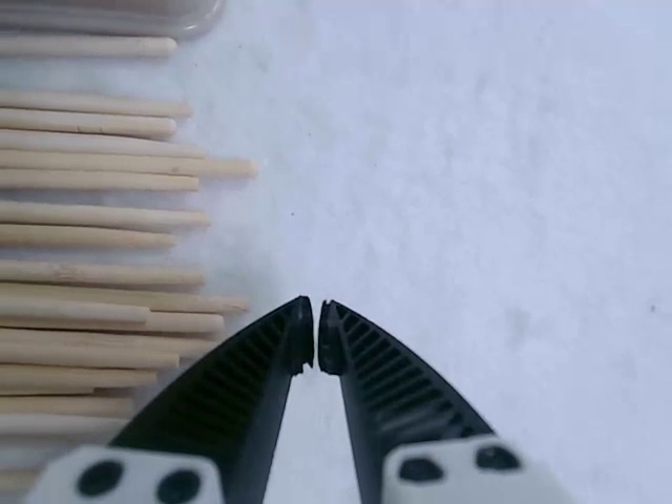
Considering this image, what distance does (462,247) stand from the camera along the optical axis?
0.559 feet

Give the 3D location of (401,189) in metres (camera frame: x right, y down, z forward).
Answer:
(0.019, -0.022, 0.167)

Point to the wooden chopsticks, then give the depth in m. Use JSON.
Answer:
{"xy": [96, 221], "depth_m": 0.140}

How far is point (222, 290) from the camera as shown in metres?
0.147

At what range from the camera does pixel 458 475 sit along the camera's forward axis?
0.241 feet

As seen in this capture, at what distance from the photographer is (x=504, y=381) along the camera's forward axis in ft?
0.545

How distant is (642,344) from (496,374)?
0.064 meters

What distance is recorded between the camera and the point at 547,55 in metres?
0.193

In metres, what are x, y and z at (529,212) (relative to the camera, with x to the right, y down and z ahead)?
(0.069, -0.015, 0.179)

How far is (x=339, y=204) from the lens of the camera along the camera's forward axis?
16.1 centimetres

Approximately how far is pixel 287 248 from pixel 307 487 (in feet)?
0.246

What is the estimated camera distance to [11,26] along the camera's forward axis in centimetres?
14.4

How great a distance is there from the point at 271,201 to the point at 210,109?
3.6 cm

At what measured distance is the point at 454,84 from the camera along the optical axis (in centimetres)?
18.0

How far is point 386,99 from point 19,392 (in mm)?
146

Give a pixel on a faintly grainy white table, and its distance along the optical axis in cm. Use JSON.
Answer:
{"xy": [473, 158], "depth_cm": 17.7}
